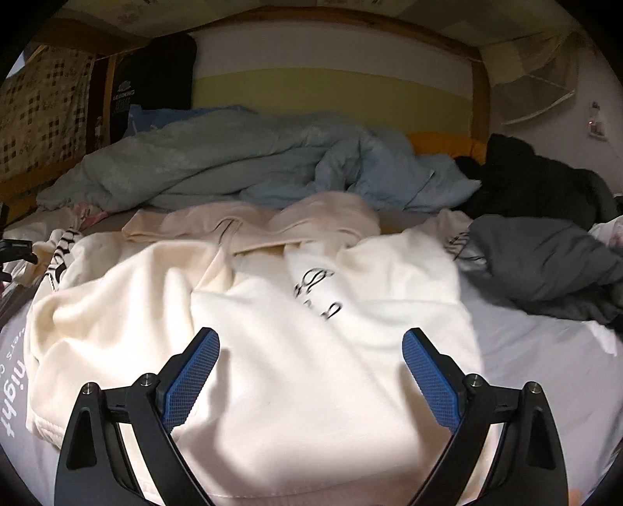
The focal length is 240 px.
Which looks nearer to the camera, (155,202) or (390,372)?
(390,372)

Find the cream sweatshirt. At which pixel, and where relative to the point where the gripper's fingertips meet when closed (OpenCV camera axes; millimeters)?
(312, 350), offset (0, 22, 19)

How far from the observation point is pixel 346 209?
0.413 metres

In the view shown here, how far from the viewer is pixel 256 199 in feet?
1.971

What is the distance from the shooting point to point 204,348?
98 millimetres

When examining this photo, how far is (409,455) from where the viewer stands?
0.085m

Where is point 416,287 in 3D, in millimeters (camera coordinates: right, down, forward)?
(111, 28, 233)

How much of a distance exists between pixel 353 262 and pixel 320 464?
233 millimetres

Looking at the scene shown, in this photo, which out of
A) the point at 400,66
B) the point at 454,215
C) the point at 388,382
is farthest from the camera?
the point at 400,66

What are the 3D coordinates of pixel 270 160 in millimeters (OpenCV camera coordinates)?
(-115, -292, 645)

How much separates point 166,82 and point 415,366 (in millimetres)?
1340

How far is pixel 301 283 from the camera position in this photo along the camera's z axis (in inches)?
9.85

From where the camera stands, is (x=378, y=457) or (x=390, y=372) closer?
(x=378, y=457)

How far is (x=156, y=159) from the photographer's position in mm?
567

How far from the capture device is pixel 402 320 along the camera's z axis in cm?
19.0

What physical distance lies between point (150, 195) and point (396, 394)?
0.766 meters

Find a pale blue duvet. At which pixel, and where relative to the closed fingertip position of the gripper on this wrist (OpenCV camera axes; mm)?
(234, 167), offset (-217, -300, 490)

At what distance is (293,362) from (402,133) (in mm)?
912

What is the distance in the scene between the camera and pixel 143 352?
133 millimetres
